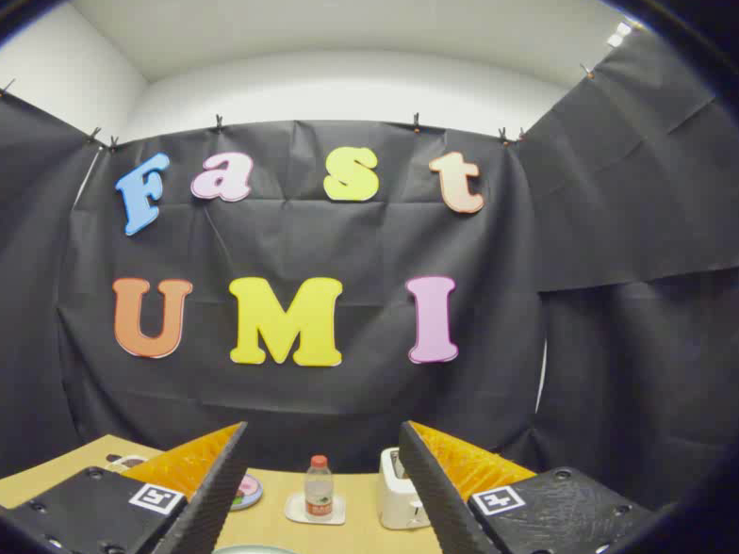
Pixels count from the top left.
Query: Of the two, pixel (126,124) and the white toaster at (401,502), which one is farther back?
Result: Pixel (126,124).
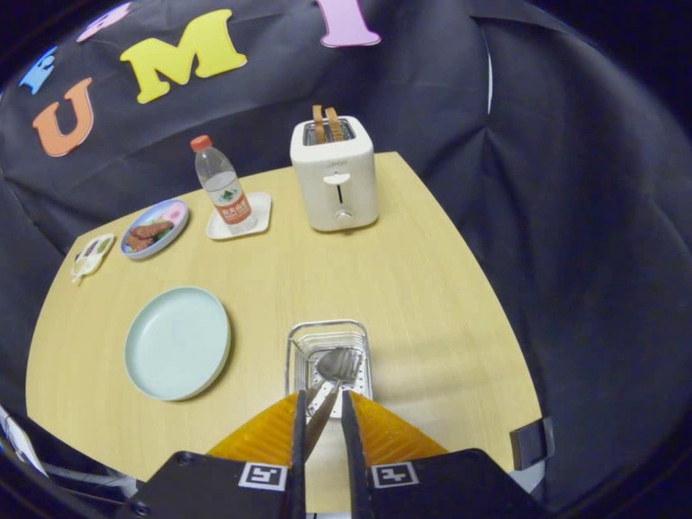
Query: Of the two, the plate at (177,341) and pixel (158,396), which one is farther back?
Result: The plate at (177,341).
